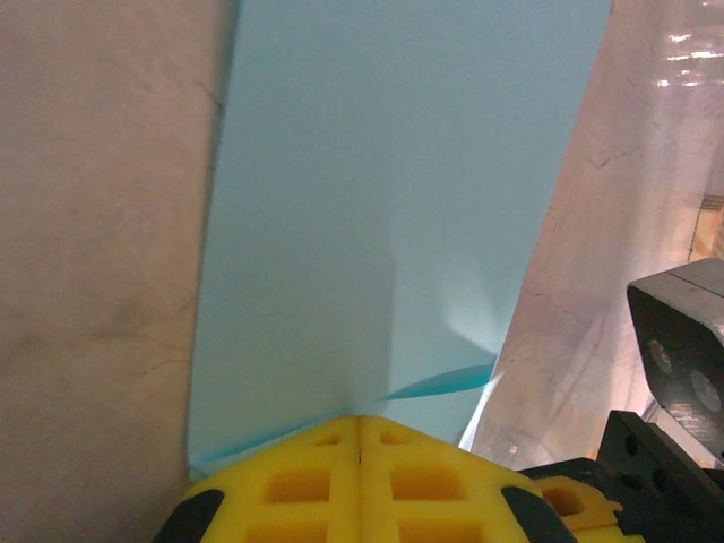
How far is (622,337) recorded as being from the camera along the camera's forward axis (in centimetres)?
28.6

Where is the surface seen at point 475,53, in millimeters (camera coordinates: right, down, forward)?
(25, -46, 92)

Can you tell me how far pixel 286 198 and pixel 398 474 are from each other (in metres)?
0.047

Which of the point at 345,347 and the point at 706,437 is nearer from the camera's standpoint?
the point at 345,347

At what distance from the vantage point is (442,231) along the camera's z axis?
0.101 meters

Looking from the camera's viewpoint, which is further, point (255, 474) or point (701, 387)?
point (701, 387)

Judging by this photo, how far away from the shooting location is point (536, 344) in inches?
6.61

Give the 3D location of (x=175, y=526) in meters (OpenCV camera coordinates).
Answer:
(-0.023, 0.032, 0.056)

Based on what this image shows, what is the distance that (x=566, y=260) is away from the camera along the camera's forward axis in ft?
0.550

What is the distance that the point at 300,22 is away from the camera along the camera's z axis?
6.2 centimetres

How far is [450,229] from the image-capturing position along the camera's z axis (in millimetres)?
103

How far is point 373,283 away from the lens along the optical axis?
8.8 centimetres

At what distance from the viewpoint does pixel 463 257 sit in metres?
0.110

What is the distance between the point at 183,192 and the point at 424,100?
0.050 metres

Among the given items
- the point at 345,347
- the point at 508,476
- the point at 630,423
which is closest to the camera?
the point at 508,476

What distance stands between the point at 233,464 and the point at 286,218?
1.61 inches

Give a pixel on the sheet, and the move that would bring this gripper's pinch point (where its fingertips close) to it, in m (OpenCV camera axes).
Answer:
(396, 170), offset (0.007, -0.054, -0.009)

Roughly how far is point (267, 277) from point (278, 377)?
0.73 inches
